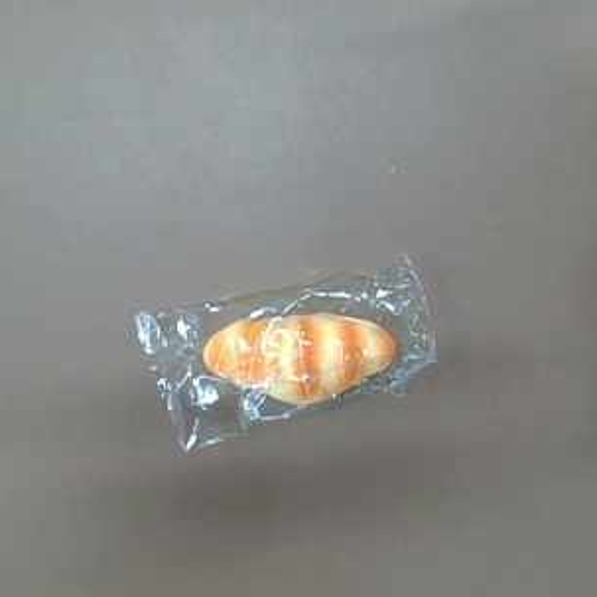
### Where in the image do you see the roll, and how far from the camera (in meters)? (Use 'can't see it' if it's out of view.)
[292, 351], 0.503 m

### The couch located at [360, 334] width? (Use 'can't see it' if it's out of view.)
can't see it

